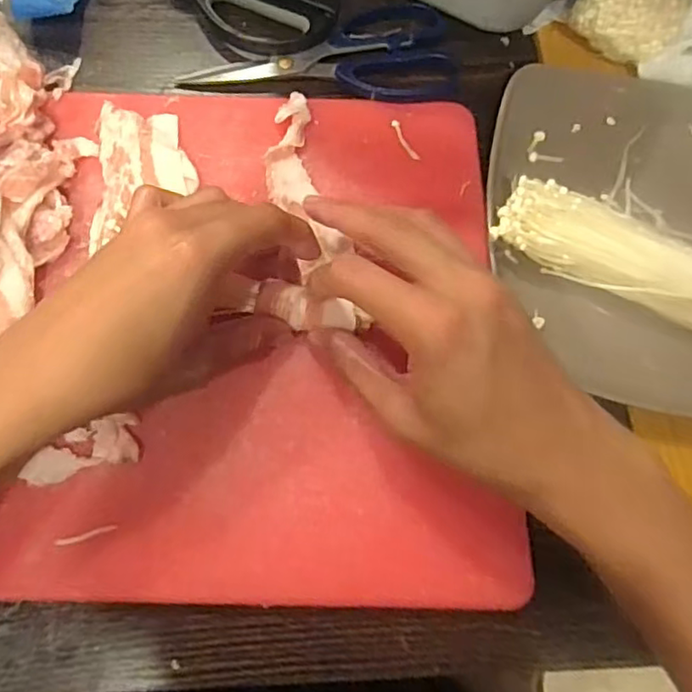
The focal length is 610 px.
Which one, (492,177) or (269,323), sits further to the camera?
(492,177)

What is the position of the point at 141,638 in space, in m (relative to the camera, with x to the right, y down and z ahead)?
(-0.098, 0.129, 0.309)

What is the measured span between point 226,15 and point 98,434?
0.27 m

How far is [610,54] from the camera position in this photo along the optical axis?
1.288 ft

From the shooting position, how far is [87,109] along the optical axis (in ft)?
1.10

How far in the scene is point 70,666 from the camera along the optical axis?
0.995ft

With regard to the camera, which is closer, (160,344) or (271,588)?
(160,344)

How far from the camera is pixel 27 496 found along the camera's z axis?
298 millimetres

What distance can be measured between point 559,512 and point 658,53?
0.30 m

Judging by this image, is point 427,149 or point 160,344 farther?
point 427,149

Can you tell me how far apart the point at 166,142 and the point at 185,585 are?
0.23 metres

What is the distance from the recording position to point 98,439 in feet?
1.00

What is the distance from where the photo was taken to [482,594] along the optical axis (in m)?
0.33

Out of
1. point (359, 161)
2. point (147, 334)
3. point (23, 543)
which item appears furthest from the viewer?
point (359, 161)

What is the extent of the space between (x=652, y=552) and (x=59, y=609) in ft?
0.84

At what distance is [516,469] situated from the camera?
0.28 metres

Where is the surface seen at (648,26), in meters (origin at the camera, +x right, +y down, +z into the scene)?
(0.189, -0.204, 0.377)

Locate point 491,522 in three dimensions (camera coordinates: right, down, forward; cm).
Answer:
(6.6, 7.8, 33.4)

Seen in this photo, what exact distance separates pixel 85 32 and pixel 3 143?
11.5cm

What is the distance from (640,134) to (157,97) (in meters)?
0.31

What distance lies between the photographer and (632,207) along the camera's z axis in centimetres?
37.9

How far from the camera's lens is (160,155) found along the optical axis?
329 millimetres

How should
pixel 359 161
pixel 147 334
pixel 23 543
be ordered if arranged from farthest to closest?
pixel 359 161, pixel 23 543, pixel 147 334
